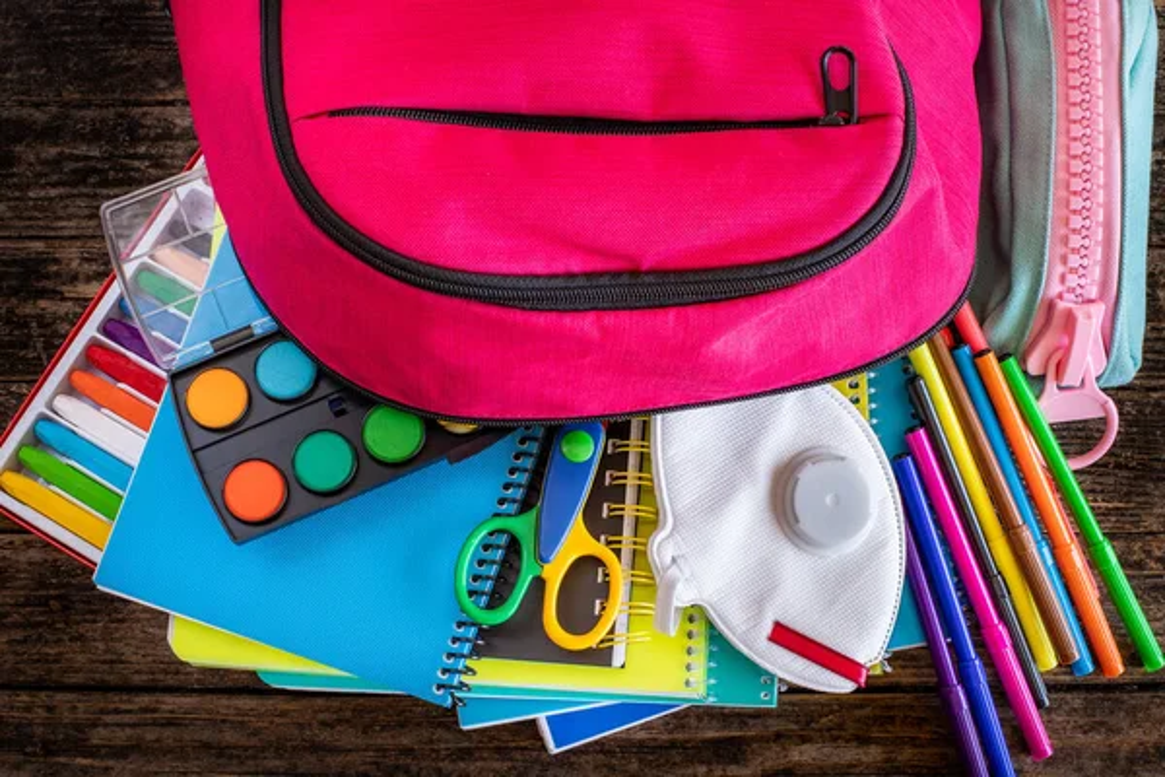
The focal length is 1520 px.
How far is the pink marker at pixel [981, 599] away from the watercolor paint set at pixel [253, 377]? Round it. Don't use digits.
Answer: thirty-two centimetres
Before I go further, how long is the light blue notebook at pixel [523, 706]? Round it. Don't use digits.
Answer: twenty-one centimetres
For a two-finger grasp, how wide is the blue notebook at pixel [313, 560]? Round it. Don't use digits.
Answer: fourteen centimetres
